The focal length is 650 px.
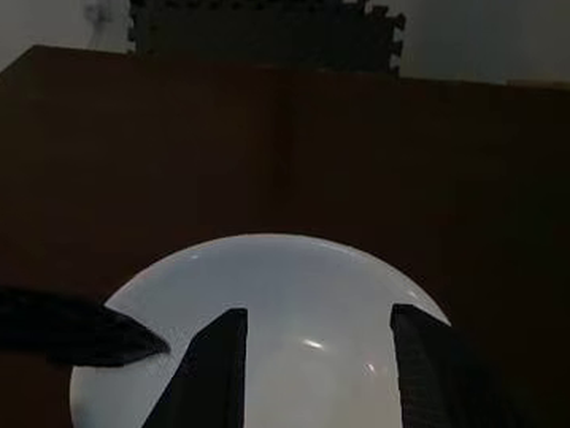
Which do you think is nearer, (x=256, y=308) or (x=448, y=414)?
(x=448, y=414)

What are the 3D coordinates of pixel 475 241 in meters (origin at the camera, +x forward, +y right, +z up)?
(0.361, 0.105, -0.015)

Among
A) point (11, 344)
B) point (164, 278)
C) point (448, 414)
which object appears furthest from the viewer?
point (164, 278)

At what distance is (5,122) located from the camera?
45.4 cm

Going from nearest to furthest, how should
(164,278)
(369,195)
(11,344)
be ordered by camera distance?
1. (11,344)
2. (164,278)
3. (369,195)

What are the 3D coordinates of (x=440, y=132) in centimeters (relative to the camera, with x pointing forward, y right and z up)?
(45.4, 10.7, 5.6)

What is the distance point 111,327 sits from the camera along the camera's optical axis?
237 mm

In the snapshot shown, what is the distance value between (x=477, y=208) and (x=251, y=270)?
157 millimetres

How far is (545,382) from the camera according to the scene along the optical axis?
28.2cm

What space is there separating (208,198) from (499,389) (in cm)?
31.4

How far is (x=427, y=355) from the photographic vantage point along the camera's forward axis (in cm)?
9.1

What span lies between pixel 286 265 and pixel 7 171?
0.709 feet

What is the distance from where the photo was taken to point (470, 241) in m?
0.360

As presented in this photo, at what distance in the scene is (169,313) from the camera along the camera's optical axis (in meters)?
0.279

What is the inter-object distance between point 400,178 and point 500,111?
11.9 cm

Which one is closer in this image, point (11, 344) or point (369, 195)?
point (11, 344)

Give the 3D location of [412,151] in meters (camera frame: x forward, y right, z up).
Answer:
(0.435, 0.084, 0.042)

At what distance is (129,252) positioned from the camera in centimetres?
34.4

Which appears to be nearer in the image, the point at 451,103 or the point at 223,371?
the point at 223,371

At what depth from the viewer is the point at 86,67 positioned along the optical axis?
1.728 feet

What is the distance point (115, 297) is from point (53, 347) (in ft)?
0.174

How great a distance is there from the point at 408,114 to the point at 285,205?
14.2cm

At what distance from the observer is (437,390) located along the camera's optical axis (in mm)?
84
